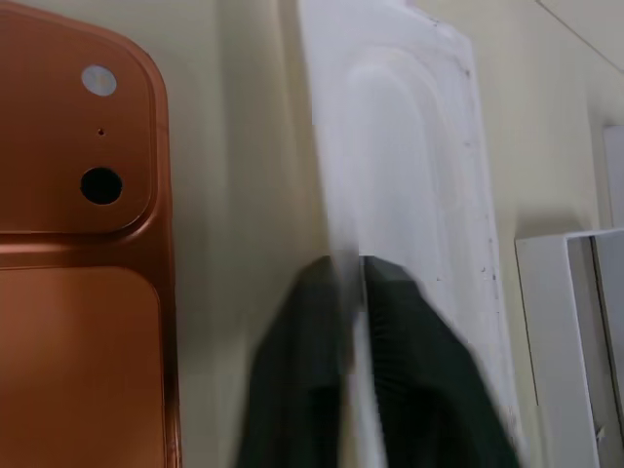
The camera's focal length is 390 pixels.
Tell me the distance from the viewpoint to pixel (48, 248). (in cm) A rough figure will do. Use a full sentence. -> The camera is separated from pixel (48, 248) by 7 cm.
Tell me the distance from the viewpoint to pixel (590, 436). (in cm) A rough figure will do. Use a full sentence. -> The camera is separated from pixel (590, 436) by 17 cm.
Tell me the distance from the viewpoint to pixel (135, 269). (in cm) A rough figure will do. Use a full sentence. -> The camera is separated from pixel (135, 269) by 8 cm.
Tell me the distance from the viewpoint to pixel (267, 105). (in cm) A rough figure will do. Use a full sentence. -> The camera is separated from pixel (267, 105) by 11 cm.
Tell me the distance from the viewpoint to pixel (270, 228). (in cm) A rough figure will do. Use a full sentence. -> The camera is separated from pixel (270, 228) by 10 cm.
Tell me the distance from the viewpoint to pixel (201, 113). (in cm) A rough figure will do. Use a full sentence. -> The camera is separated from pixel (201, 113) by 10 cm.
